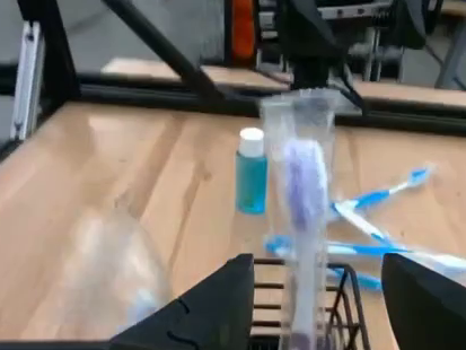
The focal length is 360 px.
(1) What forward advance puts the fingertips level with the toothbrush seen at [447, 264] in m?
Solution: 0.194 metres.
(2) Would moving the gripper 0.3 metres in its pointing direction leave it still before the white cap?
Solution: No.
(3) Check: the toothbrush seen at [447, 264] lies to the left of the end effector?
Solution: No.
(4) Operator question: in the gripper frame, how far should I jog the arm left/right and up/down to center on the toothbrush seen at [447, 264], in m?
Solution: 0.138 metres to the right and 0.112 metres down.
